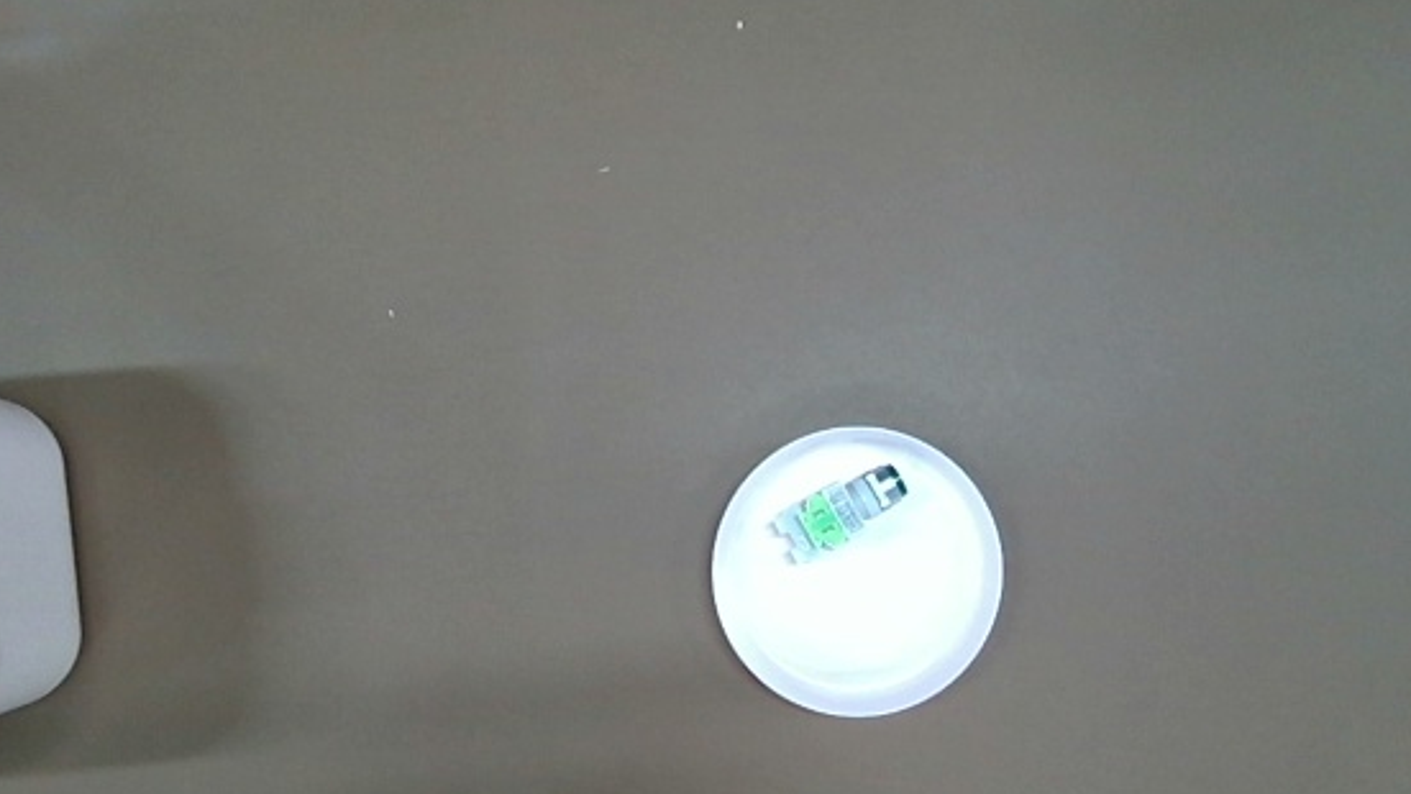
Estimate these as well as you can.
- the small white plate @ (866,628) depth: 25.3 inches
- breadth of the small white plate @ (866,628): 7.3 inches
